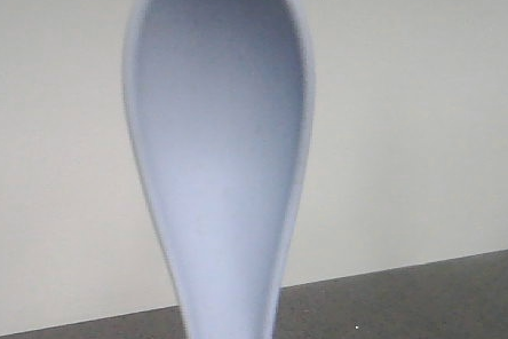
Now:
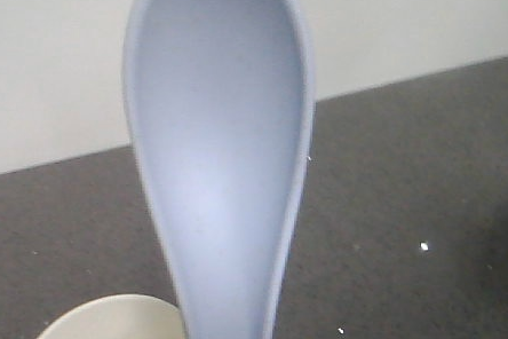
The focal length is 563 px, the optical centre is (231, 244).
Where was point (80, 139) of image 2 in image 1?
[143, 296]
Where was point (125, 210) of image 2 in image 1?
out of view
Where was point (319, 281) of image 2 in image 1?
out of view
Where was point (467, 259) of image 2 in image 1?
out of view
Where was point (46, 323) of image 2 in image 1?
out of view
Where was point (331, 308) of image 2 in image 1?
out of view
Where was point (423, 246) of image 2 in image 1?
out of view
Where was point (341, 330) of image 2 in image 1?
out of view
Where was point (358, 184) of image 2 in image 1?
out of view
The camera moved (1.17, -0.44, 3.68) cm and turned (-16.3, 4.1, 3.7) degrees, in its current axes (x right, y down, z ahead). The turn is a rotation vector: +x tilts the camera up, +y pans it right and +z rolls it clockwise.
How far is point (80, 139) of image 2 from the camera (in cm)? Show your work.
In image 1: (143, 296)
Lens distortion: small
With the camera's turn undone = (143, 296) rotated by (16.3, -4.1, -3.7) degrees = (98, 141)
Shift in x = 98 − 80 = 18 px
Pixels from centre = 98 − 231 = -133 px
Depth = (focal length × move right − pixels from centre × move ahead) ÷ shift = (563 × 1.17 − (-133) × 3.68) ÷ 18 = (658.71 − (-489.44)) ÷ 18 = 1148.15 ÷ 18 = 63.8 cm
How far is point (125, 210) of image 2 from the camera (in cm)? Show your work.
In image 1: out of view, so can't triangulate
Depth ≈ 56.9 cm
